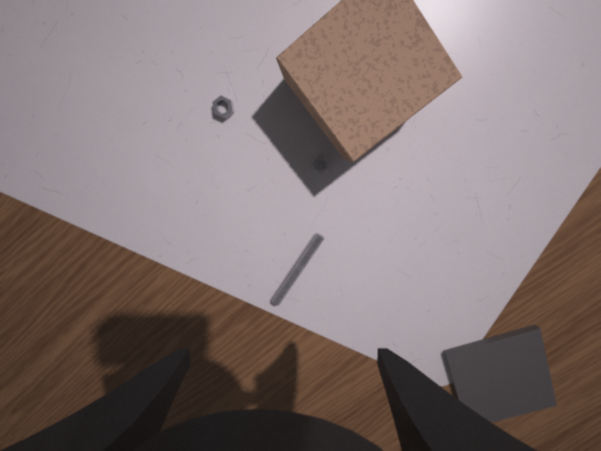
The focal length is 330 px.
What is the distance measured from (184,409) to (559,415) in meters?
0.322

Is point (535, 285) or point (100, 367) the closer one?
point (535, 285)

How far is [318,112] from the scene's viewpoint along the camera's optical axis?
181mm

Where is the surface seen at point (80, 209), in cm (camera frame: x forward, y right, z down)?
(25.5, -16.8, -1.3)

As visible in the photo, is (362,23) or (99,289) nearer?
(362,23)

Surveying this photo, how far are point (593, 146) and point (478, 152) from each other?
0.260 feet

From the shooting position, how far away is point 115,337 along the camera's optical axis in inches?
11.02

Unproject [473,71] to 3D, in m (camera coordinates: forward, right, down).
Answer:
(0.225, 0.117, -0.103)

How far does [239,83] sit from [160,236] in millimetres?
128

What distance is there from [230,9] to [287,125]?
0.082 meters

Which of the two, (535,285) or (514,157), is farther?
(535,285)

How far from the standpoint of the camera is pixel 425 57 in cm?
17.3

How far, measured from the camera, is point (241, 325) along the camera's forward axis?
27.4cm

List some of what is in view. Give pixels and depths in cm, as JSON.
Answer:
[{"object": "box", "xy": [366, 70], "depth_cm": 17.5}, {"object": "tile", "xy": [502, 374], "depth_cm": 27.0}, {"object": "nut", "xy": [217, 104], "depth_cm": 23.0}]

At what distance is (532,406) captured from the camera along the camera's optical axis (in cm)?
27.6

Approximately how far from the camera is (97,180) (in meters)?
0.250

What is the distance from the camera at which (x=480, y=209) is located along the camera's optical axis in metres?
0.246

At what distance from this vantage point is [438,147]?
237mm
